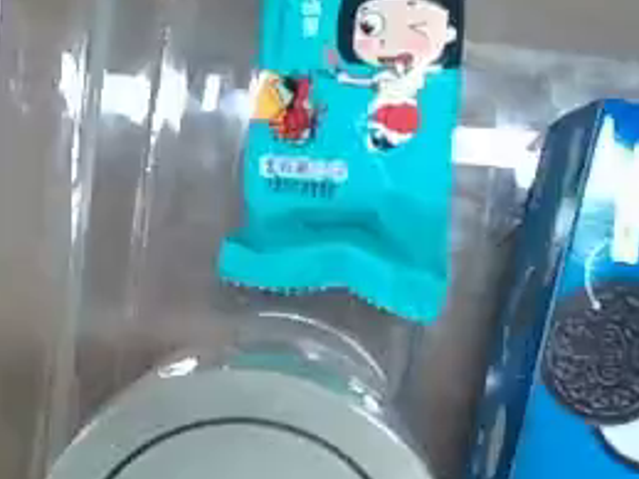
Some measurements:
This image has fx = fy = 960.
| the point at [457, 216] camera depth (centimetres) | 34 |
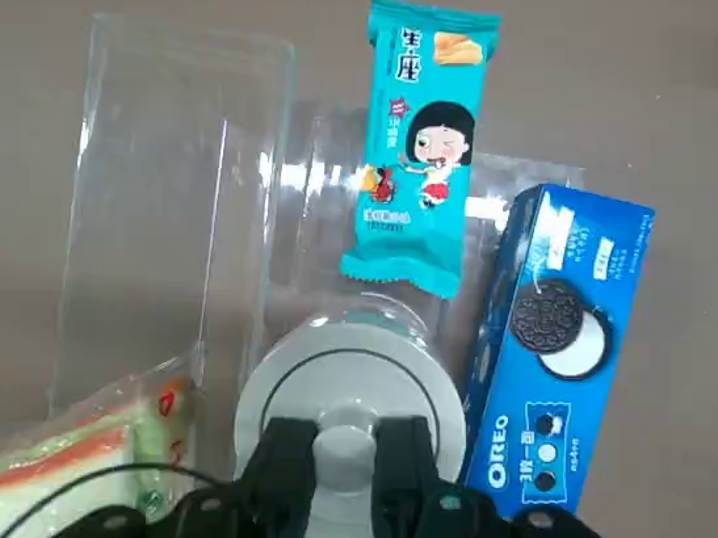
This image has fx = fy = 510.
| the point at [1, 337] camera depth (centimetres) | 35 |
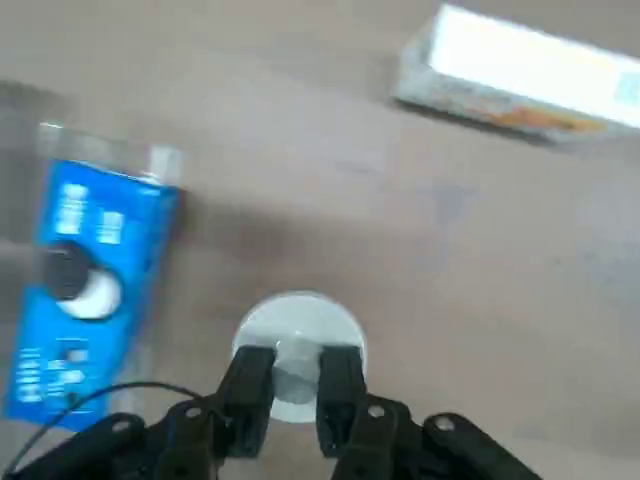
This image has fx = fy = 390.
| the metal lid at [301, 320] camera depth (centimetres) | 16 |
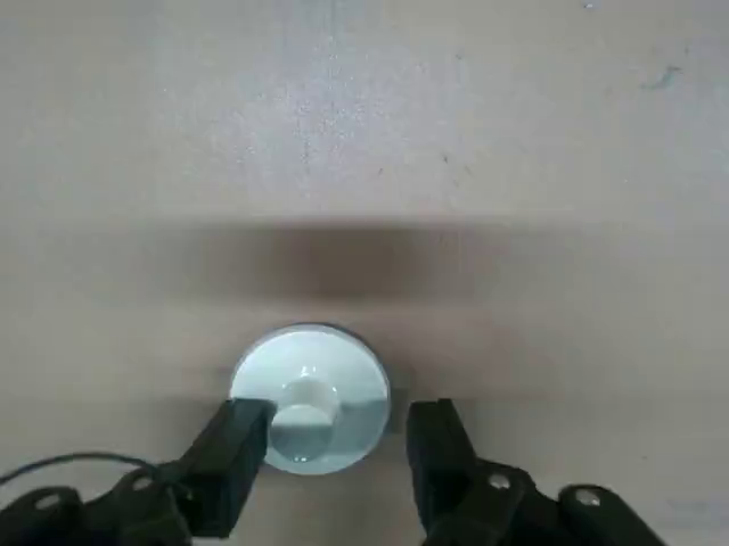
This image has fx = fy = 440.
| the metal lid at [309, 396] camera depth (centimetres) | 15 |
